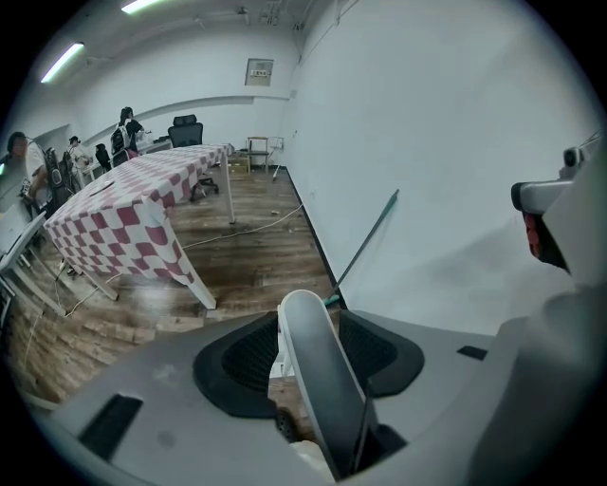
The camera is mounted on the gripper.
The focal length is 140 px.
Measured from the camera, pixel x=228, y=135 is 221 centimeters away.
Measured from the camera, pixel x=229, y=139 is 227 centimeters away.
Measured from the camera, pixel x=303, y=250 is 127 centimeters away.
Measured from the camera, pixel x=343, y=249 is 88 centimeters away.
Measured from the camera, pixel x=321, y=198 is 117 centimeters away.
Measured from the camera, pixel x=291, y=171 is 234 centimeters away.
